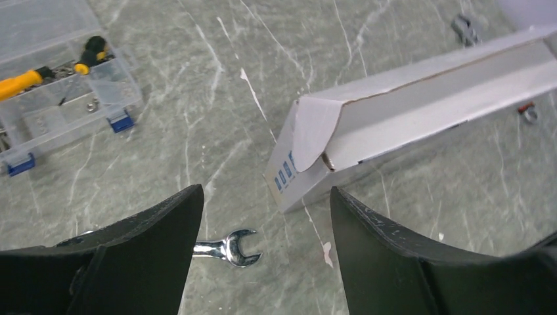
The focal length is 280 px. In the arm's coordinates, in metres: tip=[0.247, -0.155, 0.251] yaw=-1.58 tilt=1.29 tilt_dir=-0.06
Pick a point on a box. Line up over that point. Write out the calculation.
Box: pixel (374, 116)
Going straight down, the gripper lands at: (241, 242)
Gap right in the picture ≈ 0.084 m
Gap up in the picture ≈ 0.072 m
Picture right, in the arm's axes = (cos(yaw), sin(yaw)) = (cos(-1.58), sin(-1.58)) = (-0.009, -1.000)
Picture up, in the arm's axes = (-sin(yaw), cos(yaw)) = (1.000, -0.009)
Move = gap right × picture right + gap up × picture up = 0.084 × (-0.009, -1.000) + 0.072 × (1.000, -0.009) = (0.071, -0.085) m
New position = tip + move = (0.247, -0.155) + (0.071, -0.085) = (0.318, -0.240) m
Length of the move = √(0.071² + (-0.085)²) = 0.111 m
Lined up before the move (within 0.02 m)? 0.111 ≥ 0.02, so no
